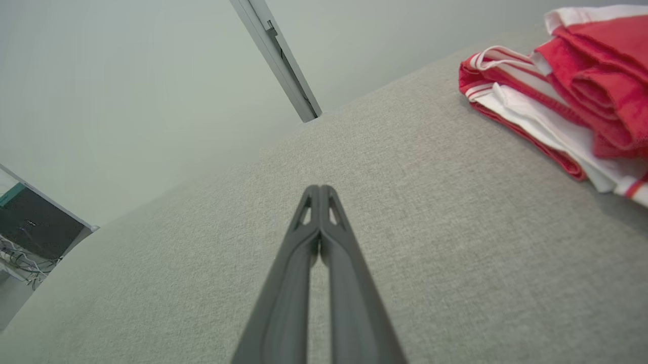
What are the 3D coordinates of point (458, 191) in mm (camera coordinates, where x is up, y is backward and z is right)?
(-9, -176, 97)

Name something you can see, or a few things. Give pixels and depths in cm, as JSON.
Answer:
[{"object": "garment", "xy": [566, 86], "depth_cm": 14.1}]

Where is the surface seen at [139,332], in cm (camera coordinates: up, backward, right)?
(-13.7, -21.3, -16.2)

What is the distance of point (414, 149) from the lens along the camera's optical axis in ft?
0.747

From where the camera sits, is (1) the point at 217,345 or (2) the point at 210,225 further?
(2) the point at 210,225

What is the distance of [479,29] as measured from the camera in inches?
22.70

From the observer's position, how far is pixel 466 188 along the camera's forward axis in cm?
17.5

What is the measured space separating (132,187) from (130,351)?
2.582 feet

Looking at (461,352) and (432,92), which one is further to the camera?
(432,92)

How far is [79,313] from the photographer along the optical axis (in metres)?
0.281

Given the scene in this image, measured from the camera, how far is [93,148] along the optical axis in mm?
723

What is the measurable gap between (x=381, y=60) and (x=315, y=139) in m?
0.406

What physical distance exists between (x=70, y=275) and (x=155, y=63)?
19.44 inches

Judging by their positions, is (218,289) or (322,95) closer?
(218,289)

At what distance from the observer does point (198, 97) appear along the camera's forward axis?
2.165 ft

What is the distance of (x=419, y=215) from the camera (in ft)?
0.576

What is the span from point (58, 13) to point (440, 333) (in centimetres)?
90.3

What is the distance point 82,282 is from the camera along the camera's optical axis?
344 millimetres
